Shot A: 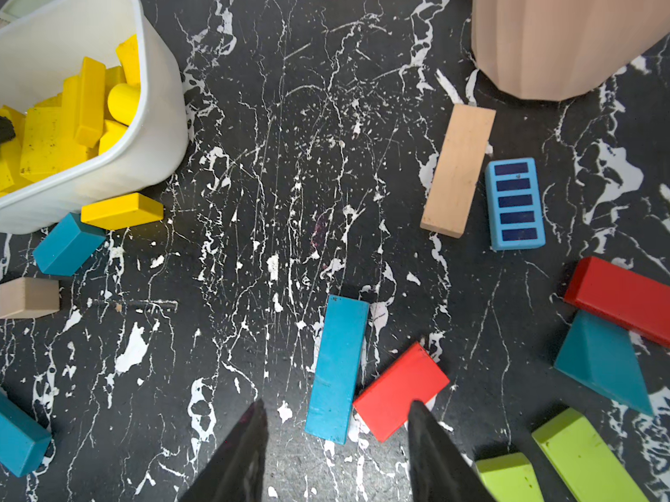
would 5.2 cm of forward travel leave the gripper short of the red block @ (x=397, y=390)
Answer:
yes
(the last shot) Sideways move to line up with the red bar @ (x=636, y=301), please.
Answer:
right: 17.7 cm
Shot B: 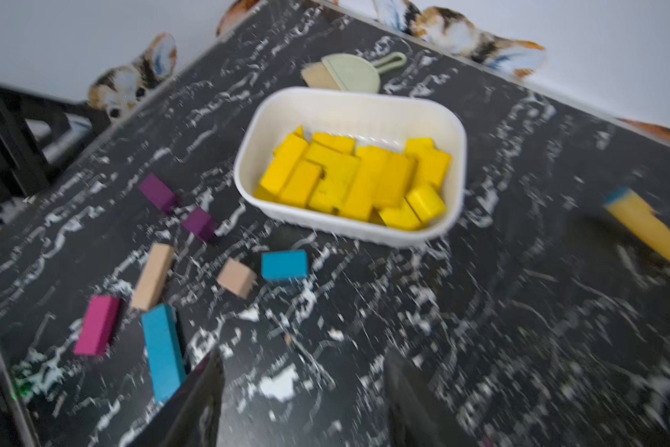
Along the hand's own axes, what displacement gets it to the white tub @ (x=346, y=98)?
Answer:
right: 5.0 cm, up: 5.4 cm and forward: 29.8 cm
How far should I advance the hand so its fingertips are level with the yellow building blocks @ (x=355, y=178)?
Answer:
23.3 cm
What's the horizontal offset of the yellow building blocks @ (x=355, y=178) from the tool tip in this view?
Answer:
right: 5.6 cm
